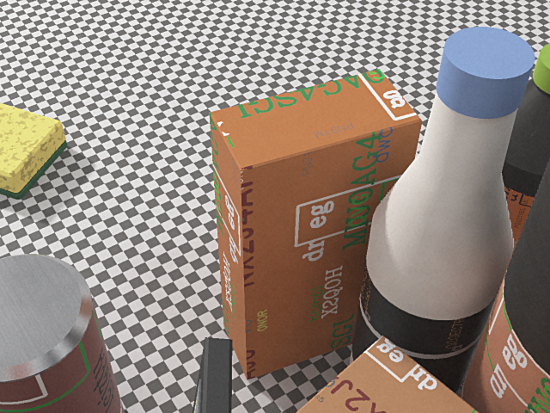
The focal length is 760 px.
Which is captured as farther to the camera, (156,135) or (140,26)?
(140,26)

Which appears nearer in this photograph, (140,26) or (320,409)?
(320,409)

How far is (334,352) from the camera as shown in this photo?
0.446 meters

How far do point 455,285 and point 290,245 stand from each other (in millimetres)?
84

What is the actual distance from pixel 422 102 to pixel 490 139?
0.341 meters

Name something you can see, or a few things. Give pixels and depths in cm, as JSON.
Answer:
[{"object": "box", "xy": [302, 212], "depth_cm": 34.4}, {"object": "bottle", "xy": [449, 213], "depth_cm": 29.3}]

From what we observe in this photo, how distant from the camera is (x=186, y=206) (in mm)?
525

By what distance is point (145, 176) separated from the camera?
544mm

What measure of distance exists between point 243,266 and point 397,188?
8.5 centimetres

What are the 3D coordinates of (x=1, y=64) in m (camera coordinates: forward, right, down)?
(0.634, -0.233, -0.120)

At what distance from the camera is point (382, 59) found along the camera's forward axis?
64.2 centimetres

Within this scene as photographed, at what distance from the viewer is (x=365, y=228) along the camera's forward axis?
372mm

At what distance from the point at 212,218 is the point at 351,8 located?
283mm

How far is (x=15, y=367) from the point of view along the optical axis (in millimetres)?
298

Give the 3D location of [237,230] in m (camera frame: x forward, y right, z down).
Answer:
(0.346, -0.017, 0.011)

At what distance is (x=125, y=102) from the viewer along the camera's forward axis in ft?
1.971

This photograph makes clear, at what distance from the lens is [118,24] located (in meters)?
0.675
